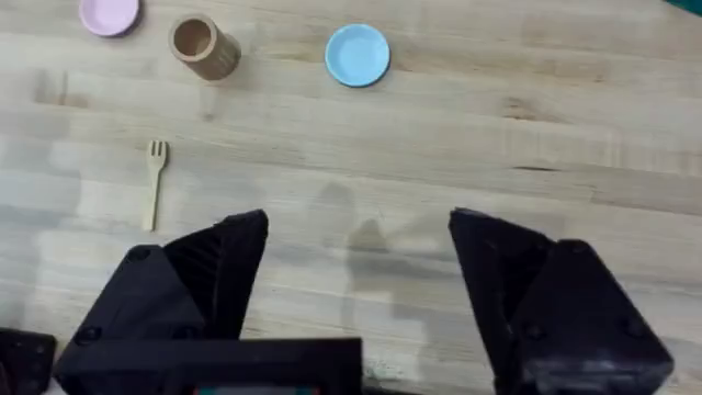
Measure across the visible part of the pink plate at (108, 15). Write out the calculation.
Real size ≈ 7.4 cm
Opposite edges: (80, 18), (136, 18)
Size in the image = 136 - 80 = 56 px
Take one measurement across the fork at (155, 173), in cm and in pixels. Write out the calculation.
Real size ≈ 11.2 cm
Opposite edges: (153, 230), (157, 141)
Size in the image = sqrt((157 - 153)^2 + (230 - 141)^2) = 89 px
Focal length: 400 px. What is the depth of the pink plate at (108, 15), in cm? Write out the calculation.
Distance from the camera = focal length * real size / size in the image = 400 * 7.4 / 56 = 52.9 cm
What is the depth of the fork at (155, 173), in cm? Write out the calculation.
Distance from the camera = focal length * real size / size in the image = 400 * 11.2 / 89 = 50.3 cm
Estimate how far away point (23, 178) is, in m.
0.52
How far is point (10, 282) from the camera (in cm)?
50.6
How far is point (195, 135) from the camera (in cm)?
50.7
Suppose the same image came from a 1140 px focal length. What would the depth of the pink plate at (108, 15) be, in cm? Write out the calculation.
Distance from the camera = focal length * real size / size in the image = 1140 * 7.4 / 56 = 150.6 cm
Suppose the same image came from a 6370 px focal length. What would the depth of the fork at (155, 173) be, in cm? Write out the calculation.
Distance from the camera = focal length * real size / size in the image = 6370 * 11.2 / 89 = 801.6 cm
